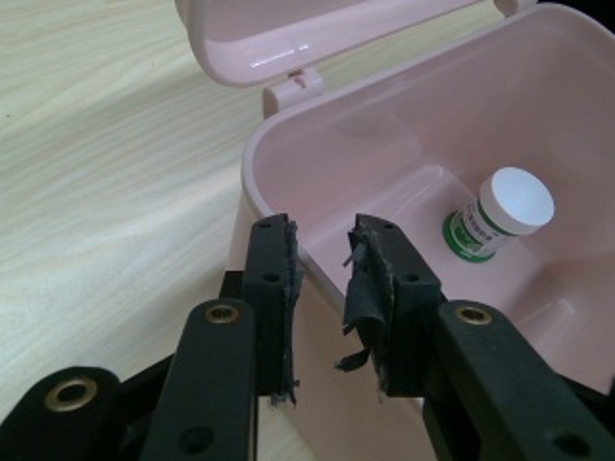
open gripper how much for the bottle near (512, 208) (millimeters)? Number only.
31
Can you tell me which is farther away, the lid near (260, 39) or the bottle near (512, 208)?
bottle
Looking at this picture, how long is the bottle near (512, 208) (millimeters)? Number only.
67
